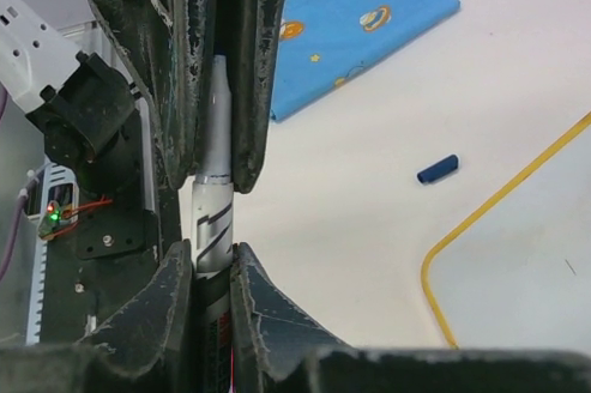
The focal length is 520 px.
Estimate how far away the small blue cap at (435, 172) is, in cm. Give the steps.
Actual size ≈ 4.5 cm
Edge pixels: (418, 182), (458, 160)
Size in pixels = √((458 − 418)² + (182 − 160)²) = 46 px
Depth = focal length × actual size ÷ size in pixels = 520 × 4.5 ÷ 46 = 50.9 cm
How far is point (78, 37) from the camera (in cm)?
74.1
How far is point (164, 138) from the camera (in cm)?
12.4
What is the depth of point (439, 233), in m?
0.464
